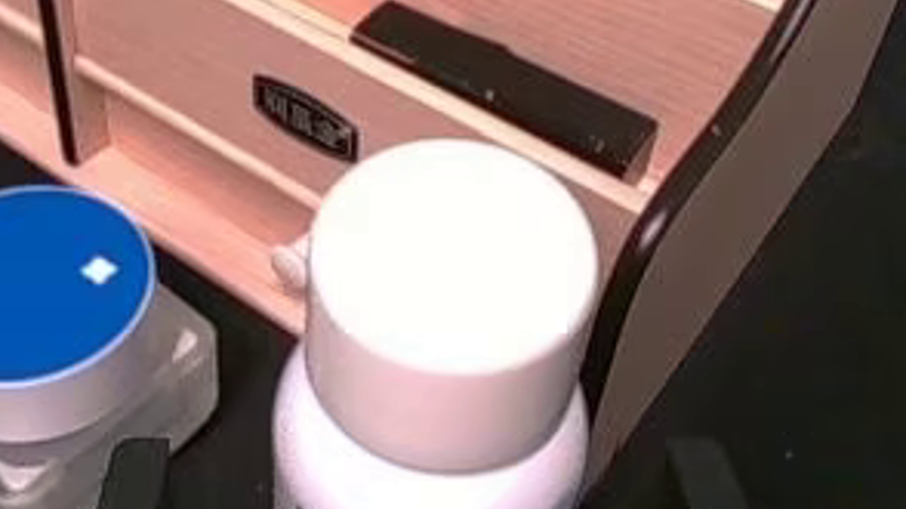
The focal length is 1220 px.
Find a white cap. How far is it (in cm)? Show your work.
Position in the image: (448, 248)
Opposite edges: (445, 471), (457, 144)
Span in the image = sqrt((457 - 445)**2 + (471 - 144)**2) = 327 px
True span ~ 4.0 cm
Distance from the camera = focal length * true span / span in the image = 1220 * 4.0 / 327 = 14.9 cm
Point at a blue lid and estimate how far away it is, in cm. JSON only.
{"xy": [23, 285], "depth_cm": 25.0}
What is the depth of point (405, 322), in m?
0.138
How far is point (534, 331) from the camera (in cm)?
13.8
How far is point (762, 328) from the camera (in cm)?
32.0
